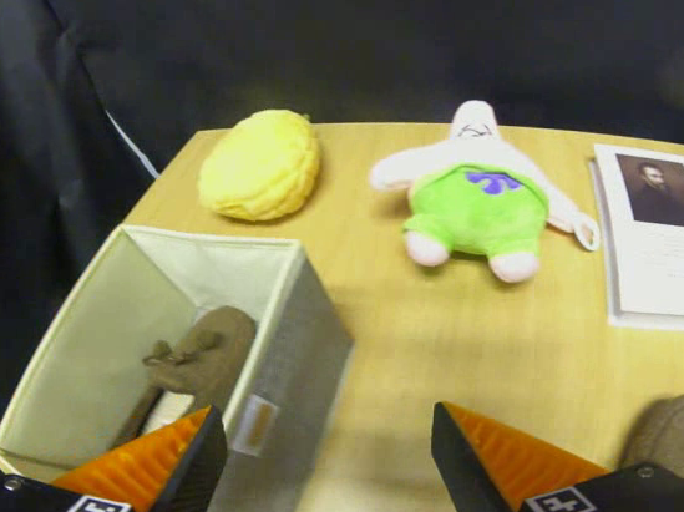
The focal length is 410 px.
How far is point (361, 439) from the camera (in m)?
0.32
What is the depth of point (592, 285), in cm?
35.1
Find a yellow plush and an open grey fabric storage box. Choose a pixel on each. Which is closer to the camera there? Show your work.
Yellow plush: pixel (261, 165), depth ≈ 45.6 cm
Open grey fabric storage box: pixel (297, 365), depth ≈ 26.3 cm
Depths: 26.3 < 45.6
Closer to the camera: open grey fabric storage box
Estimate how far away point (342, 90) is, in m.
0.66
